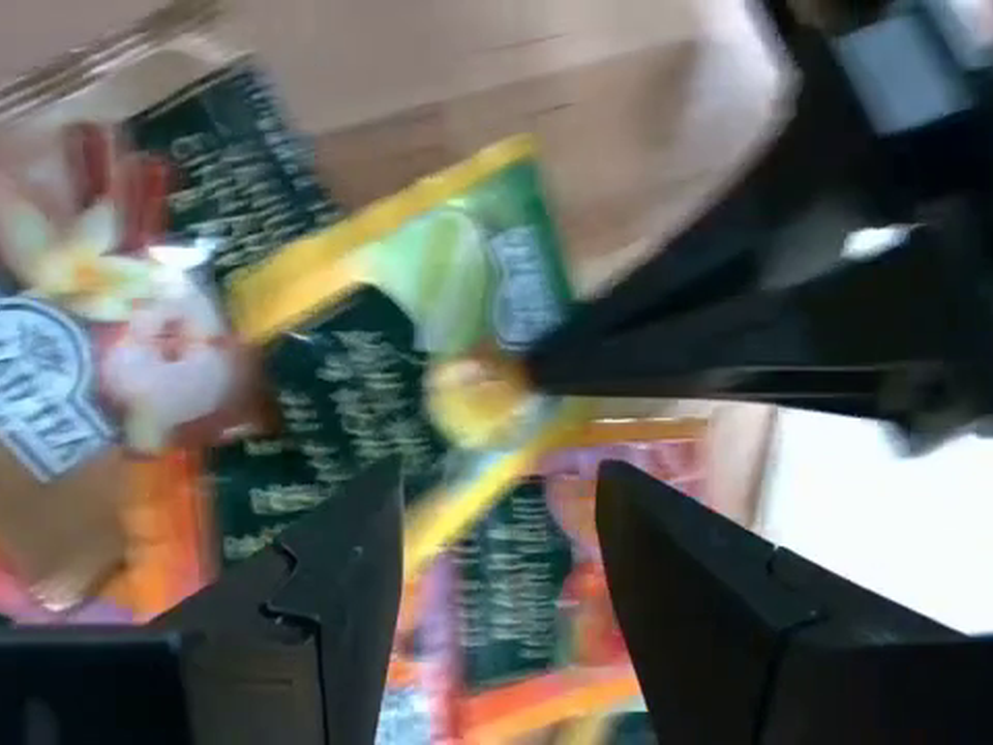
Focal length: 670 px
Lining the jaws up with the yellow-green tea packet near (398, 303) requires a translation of 0.020 m left and 0.025 m up.
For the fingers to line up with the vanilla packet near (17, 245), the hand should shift 0.074 m left.
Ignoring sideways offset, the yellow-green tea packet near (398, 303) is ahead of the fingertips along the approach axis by 0.029 m.
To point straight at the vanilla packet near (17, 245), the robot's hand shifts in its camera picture up.
